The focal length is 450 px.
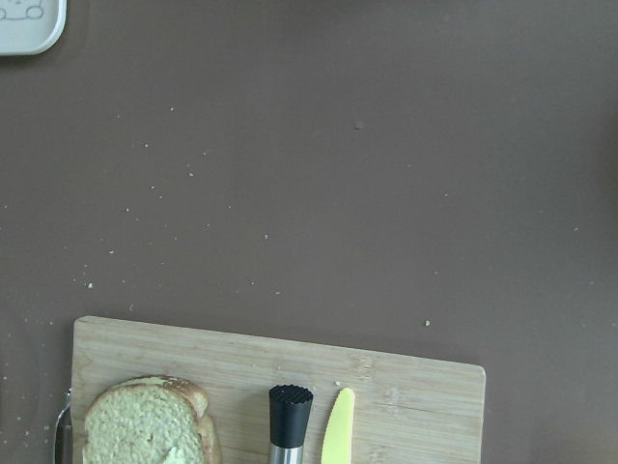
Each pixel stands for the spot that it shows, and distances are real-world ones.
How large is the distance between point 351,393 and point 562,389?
15.3cm

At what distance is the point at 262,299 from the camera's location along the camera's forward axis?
0.370 meters

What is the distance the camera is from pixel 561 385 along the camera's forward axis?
32.3 cm

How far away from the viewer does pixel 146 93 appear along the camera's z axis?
0.393m

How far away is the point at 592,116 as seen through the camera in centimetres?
31.6

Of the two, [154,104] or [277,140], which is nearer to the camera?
[277,140]

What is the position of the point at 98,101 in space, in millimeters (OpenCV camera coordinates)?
(-192, -116, 404)

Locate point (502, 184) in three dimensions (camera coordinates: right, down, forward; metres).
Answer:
(0.143, -0.034, 0.330)

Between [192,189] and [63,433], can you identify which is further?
[63,433]

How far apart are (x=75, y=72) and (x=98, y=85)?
1.04 inches

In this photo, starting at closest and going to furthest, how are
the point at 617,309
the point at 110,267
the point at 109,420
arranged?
the point at 617,309
the point at 109,420
the point at 110,267

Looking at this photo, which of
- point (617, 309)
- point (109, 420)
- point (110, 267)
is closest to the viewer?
point (617, 309)

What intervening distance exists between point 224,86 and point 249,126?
0.041m

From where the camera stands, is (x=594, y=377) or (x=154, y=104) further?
(x=154, y=104)

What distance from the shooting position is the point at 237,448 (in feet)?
1.182

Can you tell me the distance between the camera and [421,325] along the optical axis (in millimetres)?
343

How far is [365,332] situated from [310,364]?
0.164 feet

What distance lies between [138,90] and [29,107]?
117mm

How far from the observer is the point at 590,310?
1.044 ft

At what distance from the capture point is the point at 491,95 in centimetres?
33.1

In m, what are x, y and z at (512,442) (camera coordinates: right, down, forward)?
(0.151, 0.158, 0.331)

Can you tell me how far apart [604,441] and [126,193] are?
425 millimetres

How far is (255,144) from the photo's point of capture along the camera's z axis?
14.61 inches
